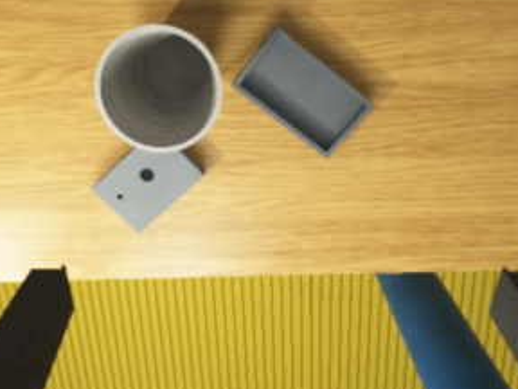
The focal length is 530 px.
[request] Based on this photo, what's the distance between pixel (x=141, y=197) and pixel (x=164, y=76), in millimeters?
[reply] 99
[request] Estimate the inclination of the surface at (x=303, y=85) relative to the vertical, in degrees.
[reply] 90
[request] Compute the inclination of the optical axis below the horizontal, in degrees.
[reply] 67
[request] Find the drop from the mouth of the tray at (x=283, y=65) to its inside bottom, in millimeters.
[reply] 9
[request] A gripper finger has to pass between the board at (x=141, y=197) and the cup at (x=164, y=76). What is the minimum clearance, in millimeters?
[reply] 19
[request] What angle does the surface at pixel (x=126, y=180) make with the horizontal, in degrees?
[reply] 0
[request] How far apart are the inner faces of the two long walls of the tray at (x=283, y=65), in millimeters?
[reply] 46
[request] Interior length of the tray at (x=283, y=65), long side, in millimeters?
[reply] 86
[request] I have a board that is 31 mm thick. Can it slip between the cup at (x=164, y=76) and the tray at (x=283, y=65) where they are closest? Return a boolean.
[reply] false
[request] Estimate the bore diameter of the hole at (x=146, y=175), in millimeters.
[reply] 12
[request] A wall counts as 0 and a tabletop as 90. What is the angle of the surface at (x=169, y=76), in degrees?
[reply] 90
